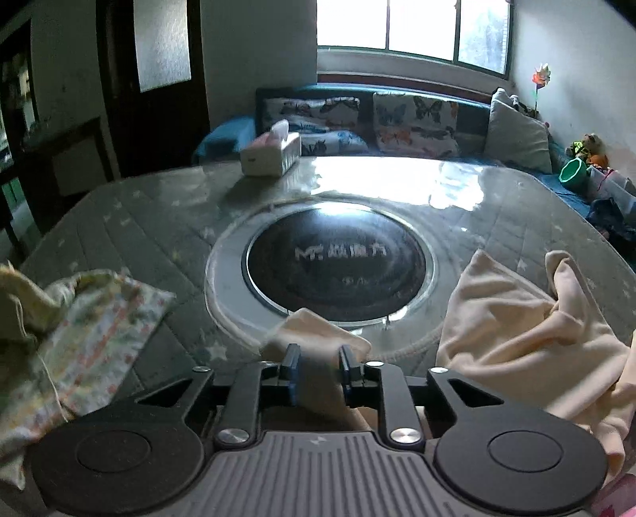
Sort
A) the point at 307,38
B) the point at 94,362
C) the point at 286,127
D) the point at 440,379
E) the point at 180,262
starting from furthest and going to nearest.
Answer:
the point at 307,38, the point at 286,127, the point at 180,262, the point at 94,362, the point at 440,379

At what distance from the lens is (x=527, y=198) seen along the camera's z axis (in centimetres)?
51.0

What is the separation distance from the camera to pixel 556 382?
0.189m

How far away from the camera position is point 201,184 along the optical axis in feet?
1.683

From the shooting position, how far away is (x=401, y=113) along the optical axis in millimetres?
1628

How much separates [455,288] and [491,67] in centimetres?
321.9

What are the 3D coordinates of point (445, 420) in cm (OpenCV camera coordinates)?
(3.4, 3.8, 6.8)

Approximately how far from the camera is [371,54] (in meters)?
1.972

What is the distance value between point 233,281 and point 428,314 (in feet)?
0.690

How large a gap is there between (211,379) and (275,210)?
36.9 centimetres

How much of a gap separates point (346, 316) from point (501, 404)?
0.712 ft

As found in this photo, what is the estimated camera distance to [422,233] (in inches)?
15.31

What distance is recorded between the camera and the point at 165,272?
0.326 meters

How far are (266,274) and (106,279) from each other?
20.6cm

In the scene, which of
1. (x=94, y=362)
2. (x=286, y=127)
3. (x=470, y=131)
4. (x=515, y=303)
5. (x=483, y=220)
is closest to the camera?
(x=94, y=362)

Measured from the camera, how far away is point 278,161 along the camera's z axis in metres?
0.499

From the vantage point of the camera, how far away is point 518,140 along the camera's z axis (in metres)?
1.637

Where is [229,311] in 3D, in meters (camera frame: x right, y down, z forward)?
(-0.090, 0.032, 0.284)

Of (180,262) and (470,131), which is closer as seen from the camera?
(180,262)

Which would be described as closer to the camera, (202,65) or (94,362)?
(94,362)

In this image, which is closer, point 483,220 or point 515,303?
point 515,303

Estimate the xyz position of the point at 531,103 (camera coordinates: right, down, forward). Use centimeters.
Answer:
(200.7, -166.8, 187.9)

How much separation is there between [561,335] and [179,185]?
643 millimetres
